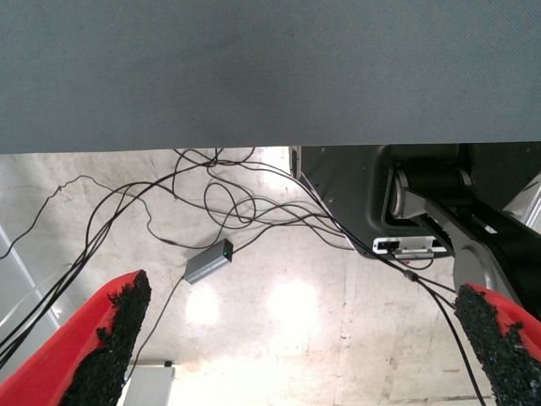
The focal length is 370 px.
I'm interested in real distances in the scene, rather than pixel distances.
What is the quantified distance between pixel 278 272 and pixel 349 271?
0.30 m

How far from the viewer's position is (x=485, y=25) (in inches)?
7.26

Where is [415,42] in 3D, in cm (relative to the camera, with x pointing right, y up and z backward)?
(7.6, 8.4, -18.9)

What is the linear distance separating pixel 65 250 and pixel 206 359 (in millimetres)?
926

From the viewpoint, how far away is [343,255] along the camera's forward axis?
1494 mm

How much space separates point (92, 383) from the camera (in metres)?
0.07

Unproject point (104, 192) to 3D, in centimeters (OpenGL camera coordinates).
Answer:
(-59.6, 3.9, -130.7)

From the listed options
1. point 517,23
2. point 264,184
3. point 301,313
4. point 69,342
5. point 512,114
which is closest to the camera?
point 69,342

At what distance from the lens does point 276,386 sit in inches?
82.22

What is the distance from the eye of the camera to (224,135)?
219mm

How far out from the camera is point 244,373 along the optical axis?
200.8 cm

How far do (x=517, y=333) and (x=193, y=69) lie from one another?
0.595ft

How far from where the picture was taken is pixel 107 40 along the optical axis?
7.36 inches

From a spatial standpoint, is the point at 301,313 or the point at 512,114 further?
the point at 301,313

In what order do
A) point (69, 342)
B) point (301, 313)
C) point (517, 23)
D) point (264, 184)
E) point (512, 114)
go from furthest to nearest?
point (301, 313)
point (264, 184)
point (512, 114)
point (517, 23)
point (69, 342)

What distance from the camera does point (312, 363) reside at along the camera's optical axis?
1.95 metres

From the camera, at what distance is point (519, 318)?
79mm

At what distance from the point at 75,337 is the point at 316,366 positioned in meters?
2.10

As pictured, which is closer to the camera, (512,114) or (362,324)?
(512,114)

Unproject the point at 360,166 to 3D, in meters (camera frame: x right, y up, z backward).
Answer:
(0.221, 0.089, -0.902)

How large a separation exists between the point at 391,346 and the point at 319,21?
1.97m

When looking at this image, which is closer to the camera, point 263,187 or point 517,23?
point 517,23

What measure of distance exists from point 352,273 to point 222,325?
682 millimetres
